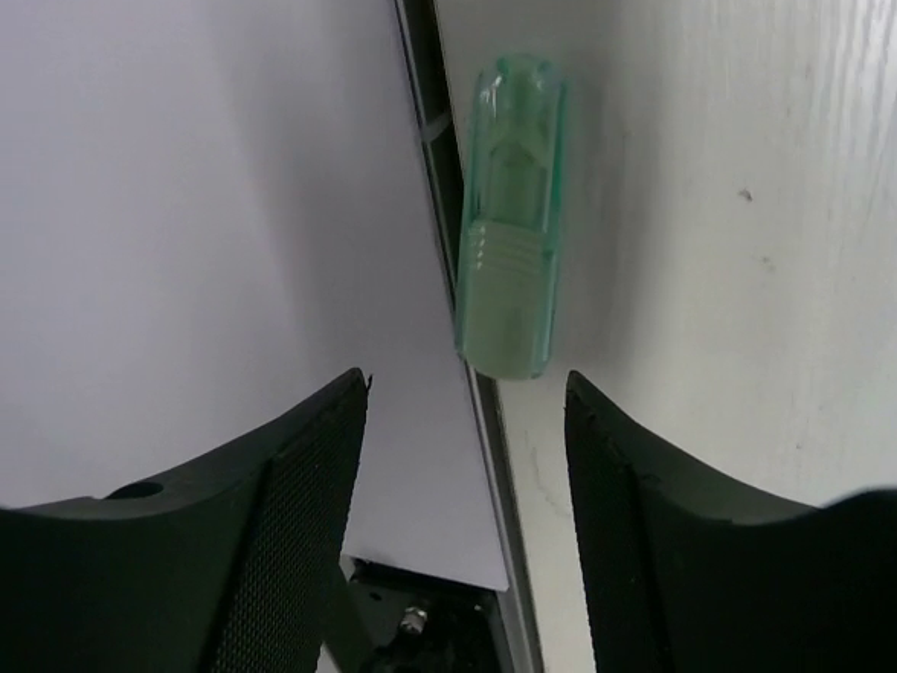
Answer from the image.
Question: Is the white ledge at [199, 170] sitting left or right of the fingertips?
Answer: left

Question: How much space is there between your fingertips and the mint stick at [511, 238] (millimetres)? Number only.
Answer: 38

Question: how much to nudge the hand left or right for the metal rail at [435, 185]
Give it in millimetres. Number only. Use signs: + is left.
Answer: 8

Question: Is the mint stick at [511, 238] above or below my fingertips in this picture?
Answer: above

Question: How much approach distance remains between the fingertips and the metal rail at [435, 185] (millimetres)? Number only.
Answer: 44

